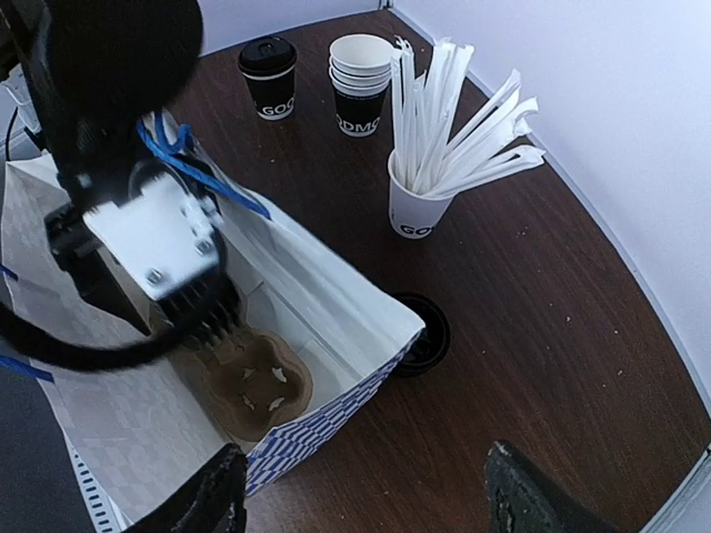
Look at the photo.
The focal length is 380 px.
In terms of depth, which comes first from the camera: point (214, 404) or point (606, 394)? point (214, 404)
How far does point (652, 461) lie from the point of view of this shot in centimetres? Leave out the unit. 36.6
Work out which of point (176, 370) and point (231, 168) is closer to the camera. point (176, 370)
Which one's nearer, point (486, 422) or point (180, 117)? point (486, 422)
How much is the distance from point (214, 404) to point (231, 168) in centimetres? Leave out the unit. 34.1
